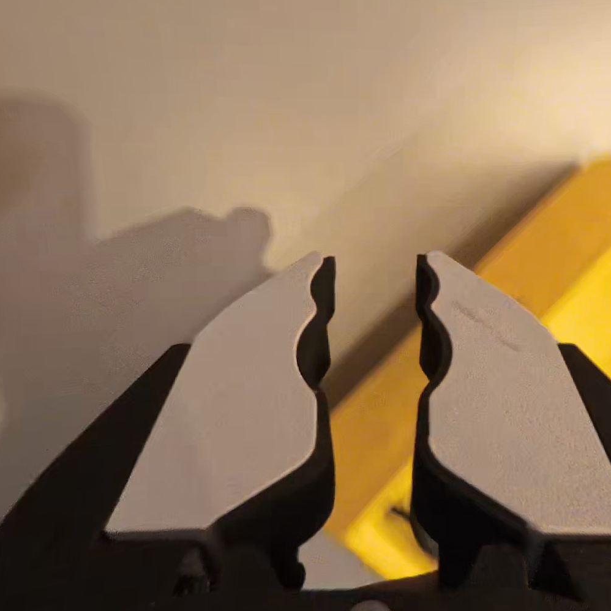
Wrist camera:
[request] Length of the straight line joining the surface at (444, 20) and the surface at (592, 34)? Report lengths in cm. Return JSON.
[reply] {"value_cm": 11.2}
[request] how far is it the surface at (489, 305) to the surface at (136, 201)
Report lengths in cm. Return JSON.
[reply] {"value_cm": 20.5}
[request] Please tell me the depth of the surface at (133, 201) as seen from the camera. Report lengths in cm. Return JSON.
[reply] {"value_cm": 25.8}
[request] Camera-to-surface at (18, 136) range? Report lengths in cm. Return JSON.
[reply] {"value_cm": 24.3}
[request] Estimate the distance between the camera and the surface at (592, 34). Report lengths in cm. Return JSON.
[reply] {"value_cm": 29.5}
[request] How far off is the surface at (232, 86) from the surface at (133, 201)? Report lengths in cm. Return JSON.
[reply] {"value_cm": 7.6}
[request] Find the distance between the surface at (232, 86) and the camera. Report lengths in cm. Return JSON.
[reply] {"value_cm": 25.7}
